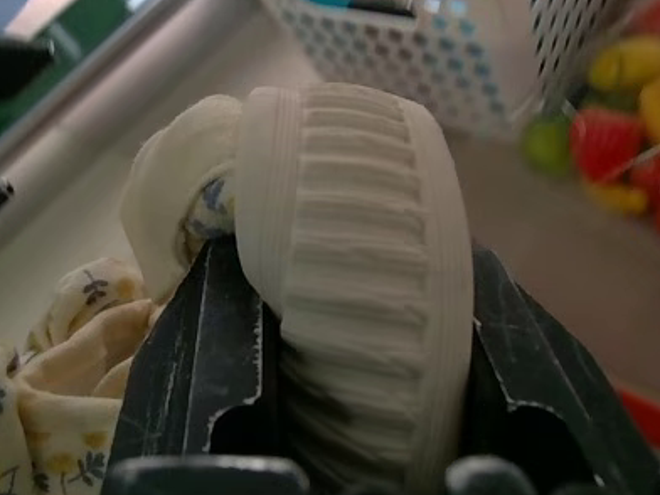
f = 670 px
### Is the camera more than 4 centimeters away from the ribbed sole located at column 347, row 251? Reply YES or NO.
YES

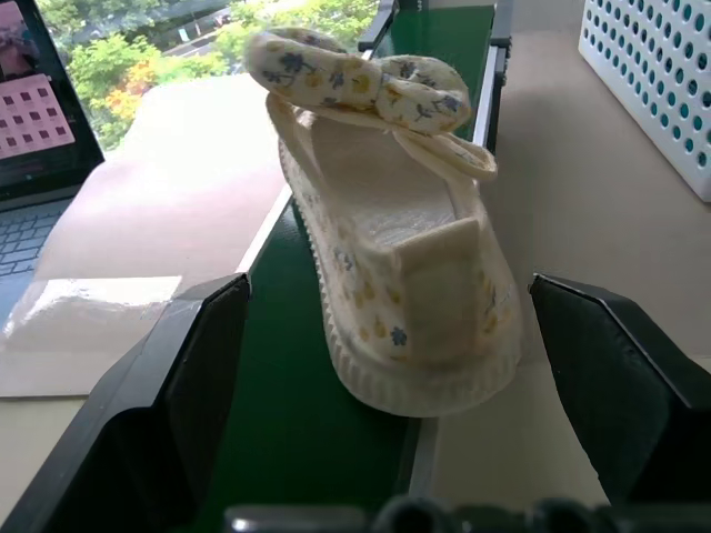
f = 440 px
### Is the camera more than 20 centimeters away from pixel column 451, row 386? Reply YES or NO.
NO

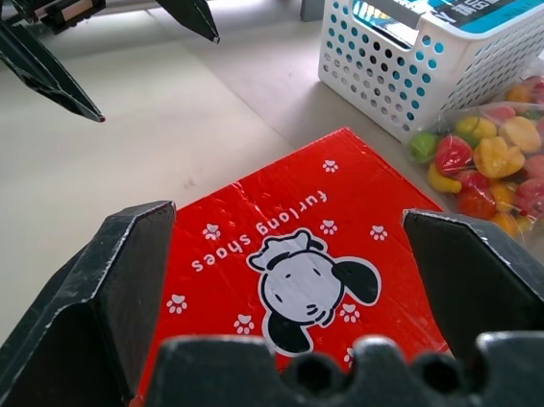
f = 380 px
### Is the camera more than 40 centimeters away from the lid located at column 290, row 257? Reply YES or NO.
NO

